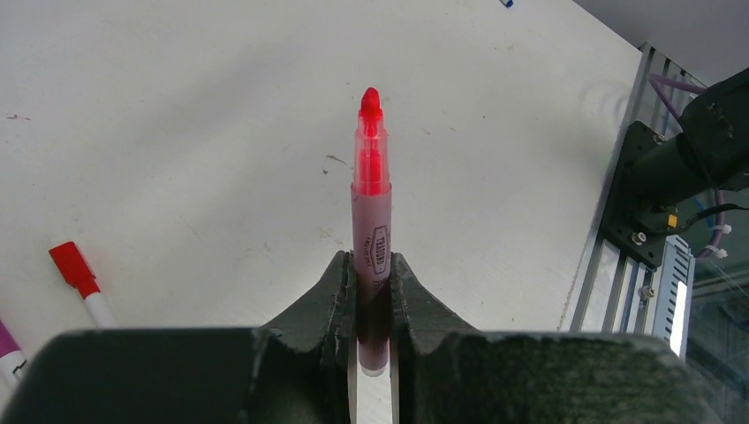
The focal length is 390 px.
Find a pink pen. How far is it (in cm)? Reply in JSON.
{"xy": [370, 187], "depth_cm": 9.9}
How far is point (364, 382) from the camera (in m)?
0.252
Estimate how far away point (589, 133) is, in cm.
44.4
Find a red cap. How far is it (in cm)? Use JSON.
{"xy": [66, 255], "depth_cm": 21.6}
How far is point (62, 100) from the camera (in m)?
0.263
